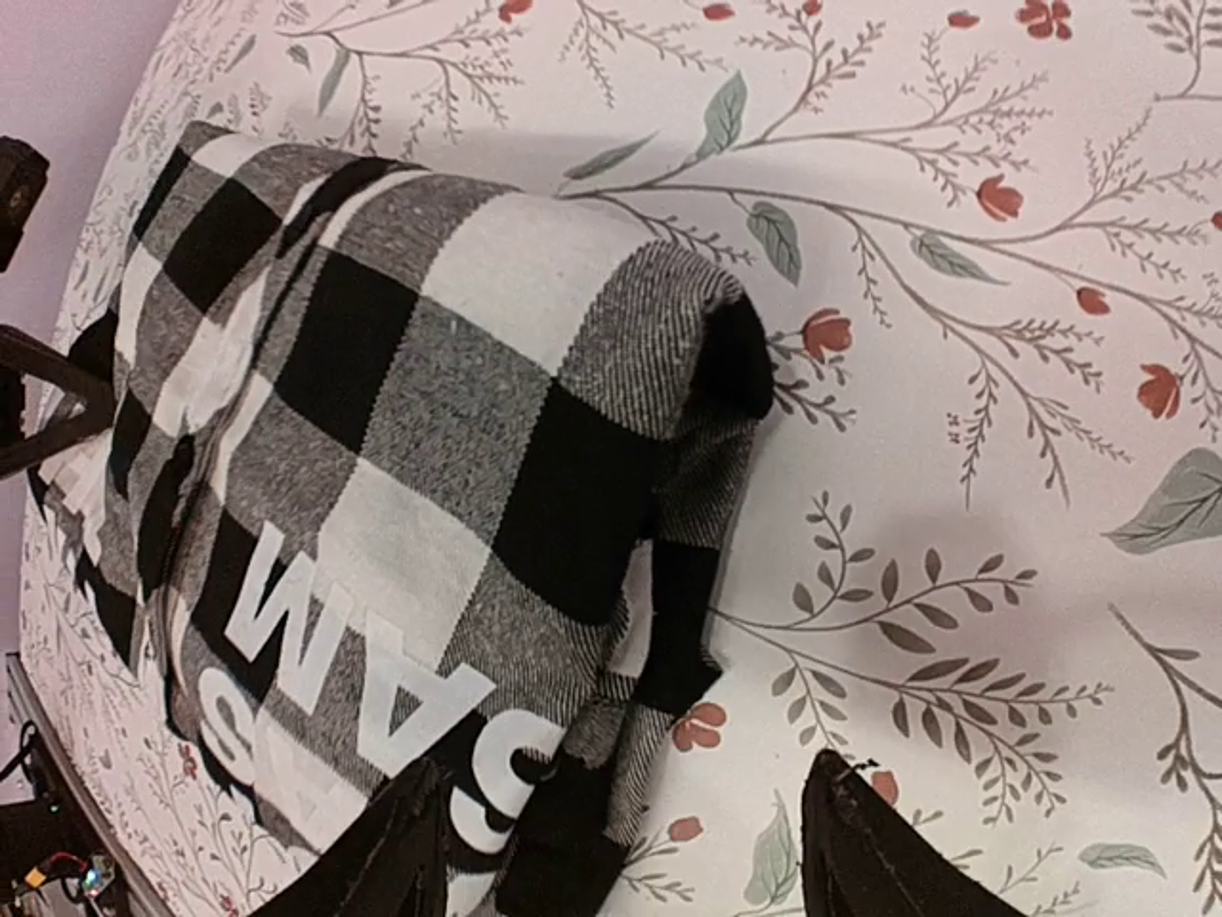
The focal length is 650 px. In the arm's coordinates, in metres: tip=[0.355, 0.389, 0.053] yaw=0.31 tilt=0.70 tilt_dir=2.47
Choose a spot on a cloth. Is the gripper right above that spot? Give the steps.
Cloth: pixel (417, 396)
Spot straight below the gripper: (720, 707)
Offset right in the image ≈ -0.043 m
Offset up in the image ≈ 0.068 m
Image right, in the arm's axes = (cos(yaw), sin(yaw)) = (cos(0.31), sin(0.31)) = (0.952, 0.305)
Image up, in the arm's axes = (-sin(yaw), cos(yaw)) = (-0.305, 0.952)
Move = offset right × image right + offset up × image up = -0.043 × (0.952, 0.305) + 0.068 × (-0.305, 0.952) = (-0.062, 0.052) m
New position = tip + move = (0.355, 0.389) + (-0.062, 0.052) = (0.293, 0.441) m
Length of the move = √((-0.062)² + 0.052²) = 0.081 m
Lined up (within 0.02 m)? 0.081 ≥ 0.02, so no
